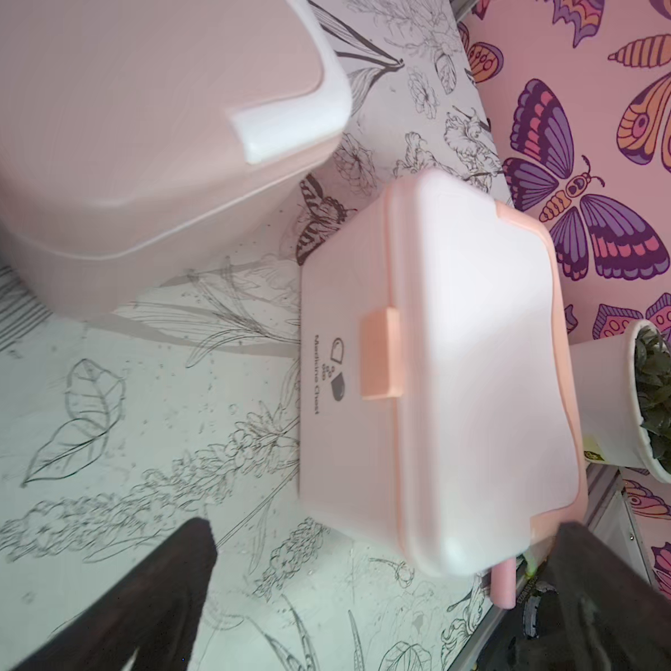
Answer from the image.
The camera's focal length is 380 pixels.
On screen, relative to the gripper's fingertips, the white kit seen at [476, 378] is higher.
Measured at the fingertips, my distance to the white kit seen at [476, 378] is 5 inches.
